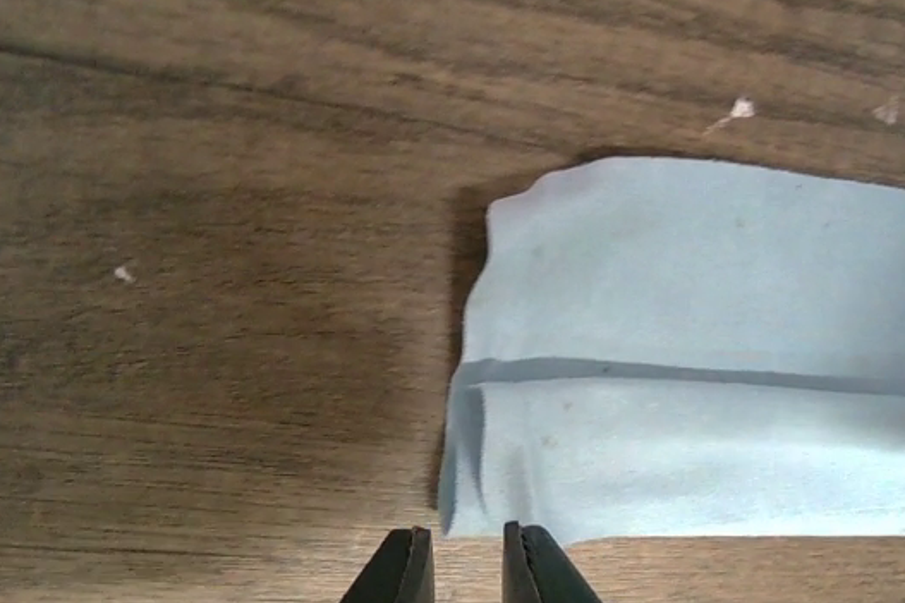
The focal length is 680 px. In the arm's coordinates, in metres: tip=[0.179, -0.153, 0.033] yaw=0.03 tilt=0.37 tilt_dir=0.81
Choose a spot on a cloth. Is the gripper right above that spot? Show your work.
Cloth: pixel (711, 347)
Spot straight below the gripper: (429, 487)
Error right in the image ≈ 0.057 m
Error up in the image ≈ 0.022 m
Image right, in the arm's axes = (cos(yaw), sin(yaw)) = (cos(0.03), sin(0.03)) = (1.000, 0.030)
Image up, in the arm's axes = (-sin(yaw), cos(yaw)) = (-0.030, 1.000)
Move = error right · image right + error up · image up = 0.057 · (1.000, 0.030) + 0.022 · (-0.030, 1.000) = (0.056, 0.024) m
New position = tip + move = (0.179, -0.153) + (0.056, 0.024) = (0.235, -0.129) m
Length of the move = √(0.056² + 0.024²) = 0.061 m
Lined up (within 0.02 m)? 0.061 ≥ 0.02, so no
